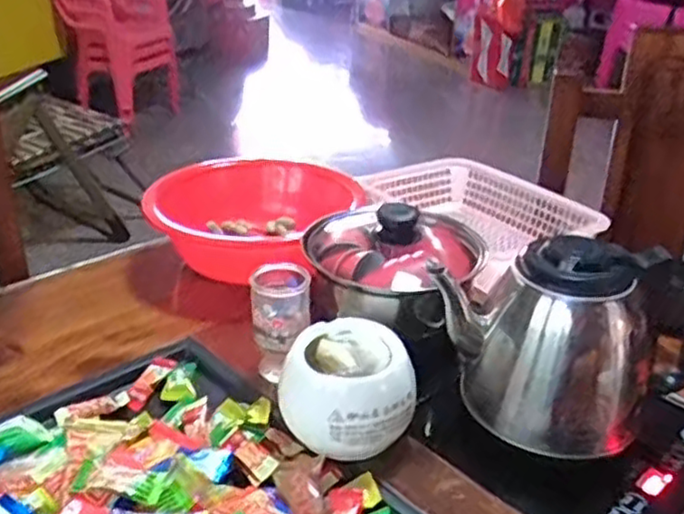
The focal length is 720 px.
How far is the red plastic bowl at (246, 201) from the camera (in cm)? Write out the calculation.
Endpoints: (141, 201), (366, 201)
Real span ≈ 24.4 cm
Apparent span = 366 - 141 = 225 px
Distance = focal length × real span / apparent span = 720 × 24.4 / 225 = 78.1 cm
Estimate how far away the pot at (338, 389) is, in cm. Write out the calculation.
Endpoints: (346, 317), (346, 462)
Real span ≈ 10.6 cm
Apparent span = 462 - 317 = 145 px
Distance = focal length × real span / apparent span = 720 × 10.6 / 145 = 52.6 cm
